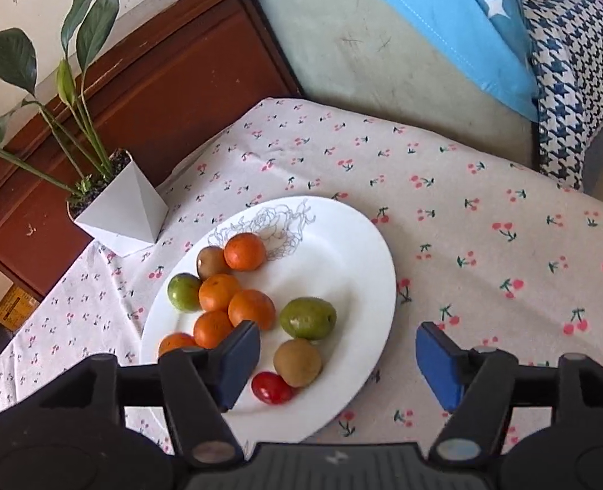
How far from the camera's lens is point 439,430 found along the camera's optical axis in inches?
7.53

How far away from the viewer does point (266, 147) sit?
0.433 metres

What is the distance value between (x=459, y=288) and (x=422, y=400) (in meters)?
0.071

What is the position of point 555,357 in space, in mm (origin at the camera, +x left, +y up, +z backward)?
(-130, -60, -181)

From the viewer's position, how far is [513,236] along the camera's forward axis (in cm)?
23.4

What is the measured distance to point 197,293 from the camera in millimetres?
301

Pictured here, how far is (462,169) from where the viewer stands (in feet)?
0.927

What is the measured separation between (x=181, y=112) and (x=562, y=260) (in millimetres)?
429

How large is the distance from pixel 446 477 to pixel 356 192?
28.2cm

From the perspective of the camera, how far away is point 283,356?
228mm

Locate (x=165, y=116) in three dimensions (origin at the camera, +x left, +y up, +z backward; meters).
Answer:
(0.163, 0.151, -0.458)

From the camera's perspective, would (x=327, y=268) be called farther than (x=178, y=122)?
No

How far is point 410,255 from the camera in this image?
264 mm

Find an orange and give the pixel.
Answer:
(176, 343)

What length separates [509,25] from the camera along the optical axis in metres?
0.248

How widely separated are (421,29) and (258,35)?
0.259 meters

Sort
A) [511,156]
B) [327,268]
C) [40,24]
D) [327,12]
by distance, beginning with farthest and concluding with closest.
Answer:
[40,24], [327,12], [511,156], [327,268]

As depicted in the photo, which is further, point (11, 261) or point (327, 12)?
point (11, 261)
